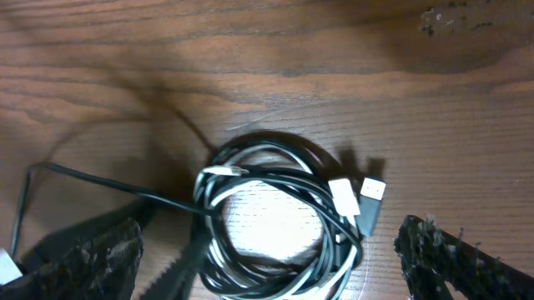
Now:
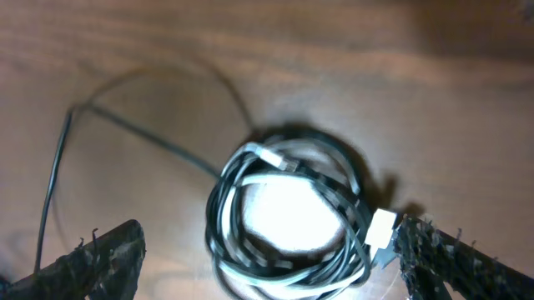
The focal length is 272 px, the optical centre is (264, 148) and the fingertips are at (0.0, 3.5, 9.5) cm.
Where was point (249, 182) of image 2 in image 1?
[219, 200]
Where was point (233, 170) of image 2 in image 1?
[201, 193]
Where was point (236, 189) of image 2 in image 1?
[210, 213]
